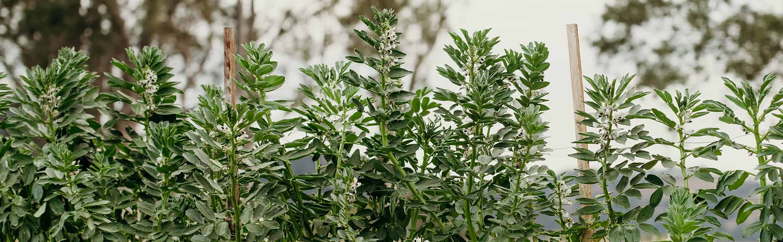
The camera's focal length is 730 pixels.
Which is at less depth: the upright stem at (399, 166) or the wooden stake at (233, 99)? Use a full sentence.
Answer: Between the upright stem at (399, 166) and the wooden stake at (233, 99), the one closer to the camera is the upright stem.
